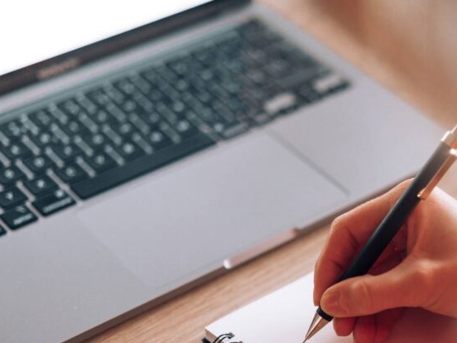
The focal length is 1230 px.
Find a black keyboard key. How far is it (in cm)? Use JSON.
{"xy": [141, 166], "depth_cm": 69.2}
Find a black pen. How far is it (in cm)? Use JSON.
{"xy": [397, 214], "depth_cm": 58.7}
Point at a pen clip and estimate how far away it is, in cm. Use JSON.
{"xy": [442, 170], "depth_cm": 58.0}
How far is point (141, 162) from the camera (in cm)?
69.4
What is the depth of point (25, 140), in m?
0.694
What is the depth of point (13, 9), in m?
0.677
